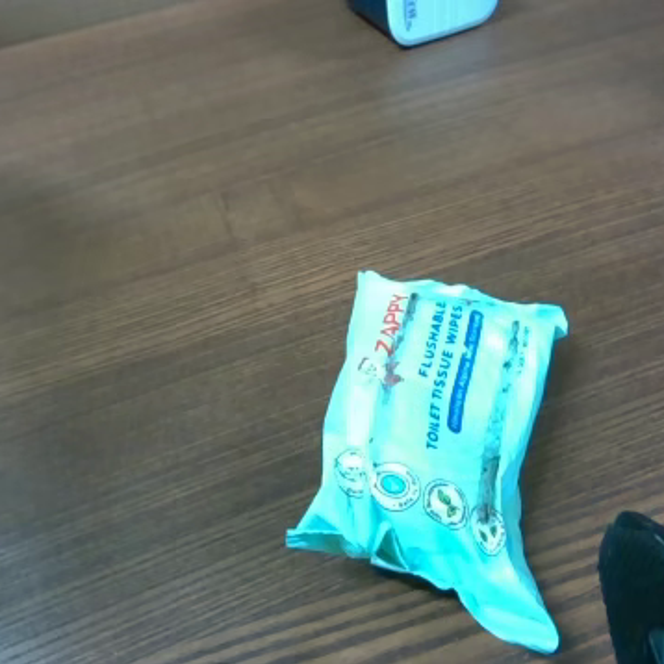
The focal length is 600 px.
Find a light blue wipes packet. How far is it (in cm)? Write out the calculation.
Position in the image: (436, 395)
Edges: (426, 577), (502, 302)
Size in the image = √((502 - 426)² + (577 - 302)²) = 285 px
Real size ≈ 9.2 cm
Distance from the camera = focal length · real size / size in the image = 600 · 9.2 / 285 = 19.4 cm
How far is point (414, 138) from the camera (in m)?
0.346
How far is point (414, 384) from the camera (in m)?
0.195
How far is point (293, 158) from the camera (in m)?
0.345
